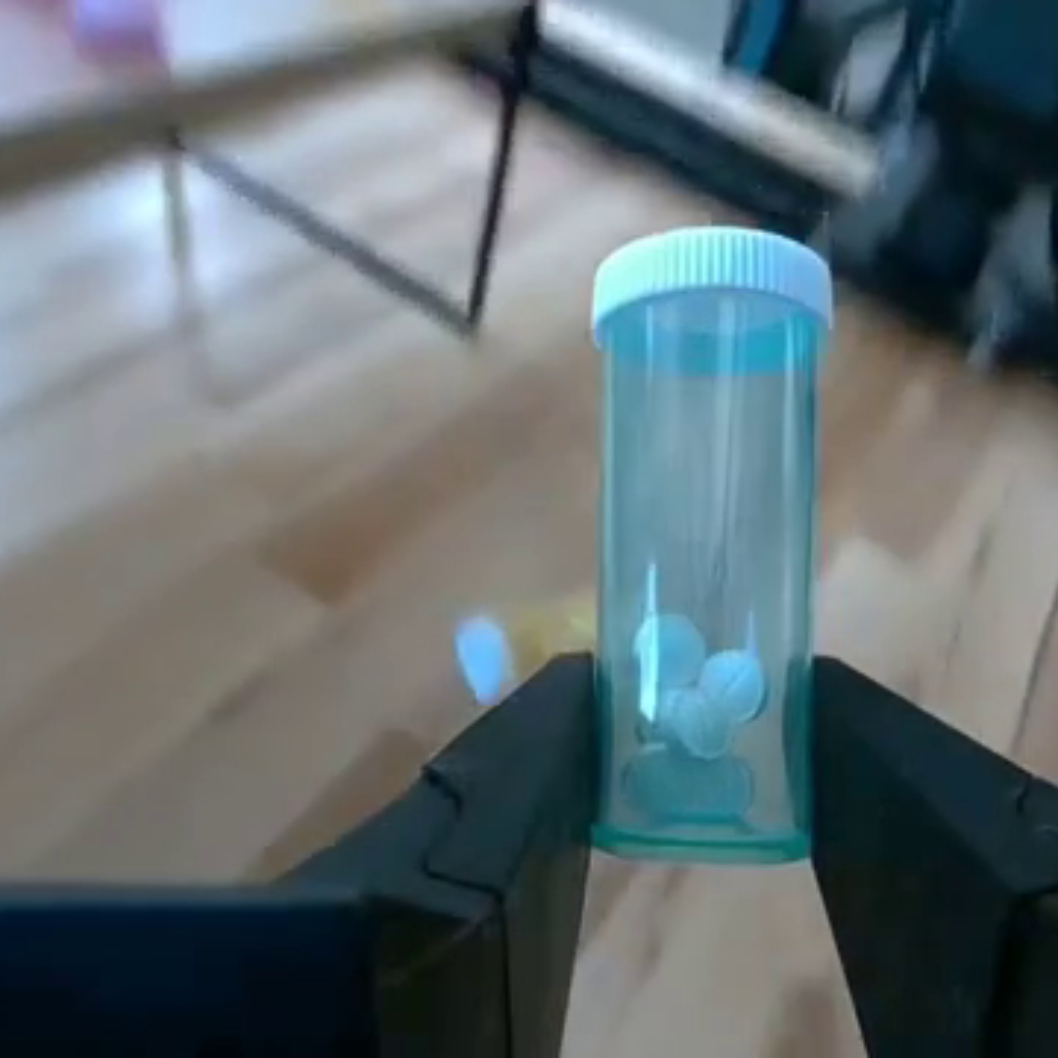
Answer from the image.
**Question:** Give me the width of the bottle located at (712, 295), please.
**Answer:** My estimate is 0.9 inches.

**Question:** So how far away from us is the bottle located at (712, 295) in this picture?
**Answer:** I'd say 4.0 inches.

**Question:** What is the maximum extent of the bottle located at (712, 295)?
**Answer:** It's about 2.6 inches long.

